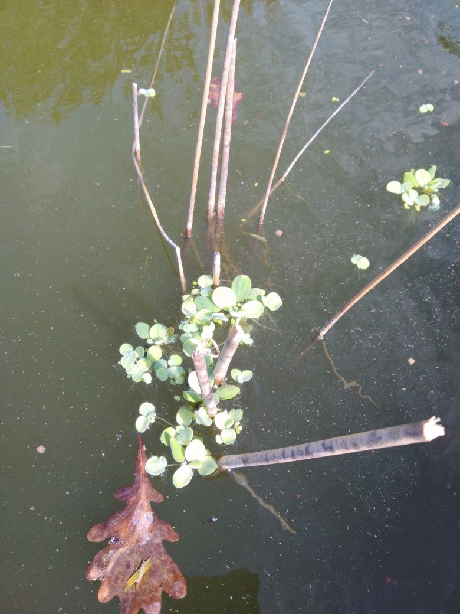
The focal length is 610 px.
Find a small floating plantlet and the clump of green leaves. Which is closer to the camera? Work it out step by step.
Small floating plantlet: at (419, 188), depth ~ 76.8 cm
Clump of green leaves: at (172, 369), depth ~ 60.8 cm
Comparison: 60.8 < 76.8
Closer: clump of green leaves
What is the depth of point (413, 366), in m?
0.644
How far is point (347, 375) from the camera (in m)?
0.636
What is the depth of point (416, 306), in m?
0.679
